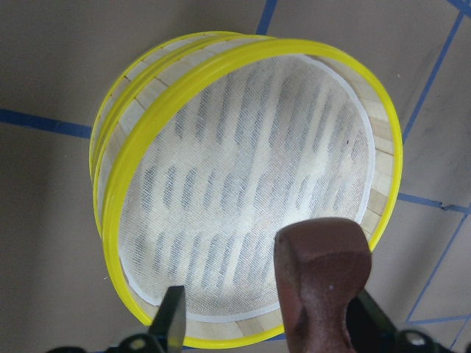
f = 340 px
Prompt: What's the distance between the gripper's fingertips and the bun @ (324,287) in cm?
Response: Around 3.6 cm

